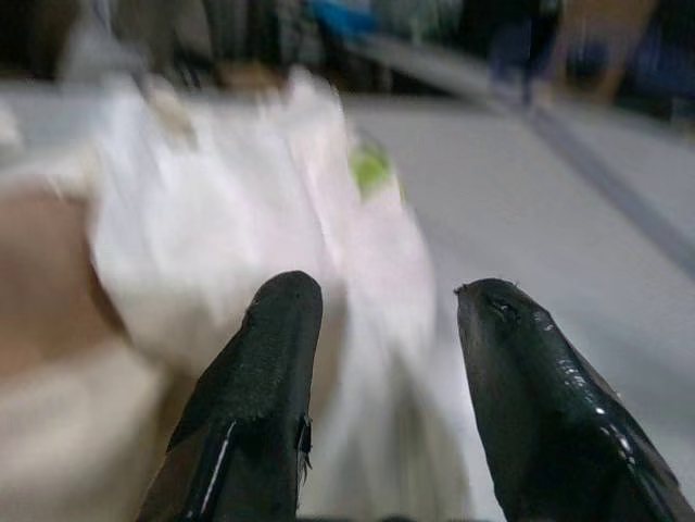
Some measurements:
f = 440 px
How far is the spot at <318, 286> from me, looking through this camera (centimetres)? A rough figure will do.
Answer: 10 cm
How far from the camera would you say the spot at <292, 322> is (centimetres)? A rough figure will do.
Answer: 8 cm
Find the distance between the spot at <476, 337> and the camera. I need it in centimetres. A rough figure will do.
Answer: 9 cm
